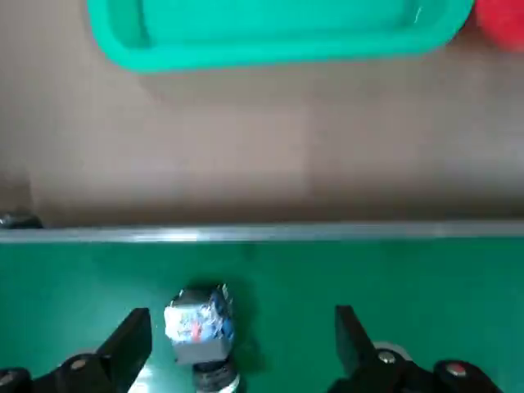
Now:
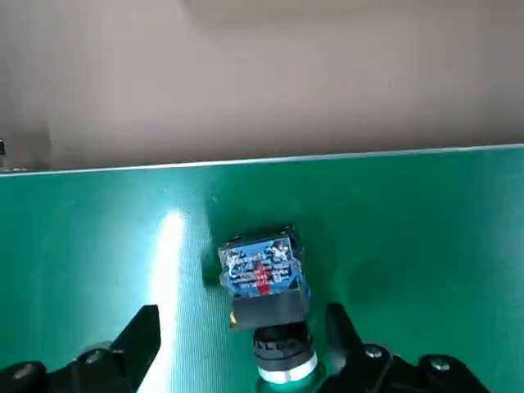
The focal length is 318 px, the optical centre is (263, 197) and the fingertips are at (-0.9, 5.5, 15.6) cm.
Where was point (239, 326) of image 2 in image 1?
[180, 362]
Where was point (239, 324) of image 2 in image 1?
[180, 360]
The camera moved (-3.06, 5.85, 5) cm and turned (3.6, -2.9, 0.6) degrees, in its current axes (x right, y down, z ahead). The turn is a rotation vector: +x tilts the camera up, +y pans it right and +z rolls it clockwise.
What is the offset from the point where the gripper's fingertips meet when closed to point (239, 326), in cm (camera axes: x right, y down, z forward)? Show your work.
In image 1: (180, 362)
Lens distortion: small
With the camera's turn undone = (180, 362) rotated by (-3.6, 2.9, -0.6) degrees = (196, 387)
Shift in y = 387 − 326 = 61 px
Pixels from centre = 387 − 197 = 190 px
Depth = (focal length × move down − pixels from centre × move ahead) ÷ shift = (318 × 5.85 − 190 × 5) ÷ 61 = (1860.3 − 950) ÷ 61 = 910.3 ÷ 61 = 14.9 cm
Right of the camera = (x − centre x) × depth ÷ focal length = (239 − 263) × 14.9 ÷ 318 = -1.1 cm
Down from the camera = (y − centre y) × depth ÷ focal length = (326 − 197) × 14.9 ÷ 318 = 6.0 cm
Offset = (right, down, depth) − fingertips = (-1.1, 6.0, 14.9) − (-0.9, 5.5, 15.6) = (-0.2, 0.5, -0.7) cm
Between the fingers? yes
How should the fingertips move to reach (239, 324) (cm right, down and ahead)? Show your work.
In image 1: (180, 360)
Lens distortion: small
With the camera's turn undone = (180, 360) rotated by (-3.6, 2.9, -0.6) degrees = (196, 385)
Shift in y = 385 − 324 = 61 px
Pixels from centre = 385 − 197 = 188 px
Depth = (focal length × move down − pixels from centre × move ahead) ÷ shift = (318 × 5.85 − 188 × 5) ÷ 61 = (1860.3 − 940) ÷ 61 = 920.3 ÷ 61 = 15.1 cm
Right of the camera = (x − centre x) × depth ÷ focal length = (239 − 263) × 15.1 ÷ 318 = -1.1 cm
Down from the camera = (y − centre y) × depth ÷ focal length = (324 − 197) × 15.1 ÷ 318 = 6.0 cm
Offset = (right, down, depth) − fingertips = (-1.1, 6.0, 15.1) − (-0.9, 5.5, 15.6) = (-0.2, 0.5, -0.5) cm
Between the fingers? yes
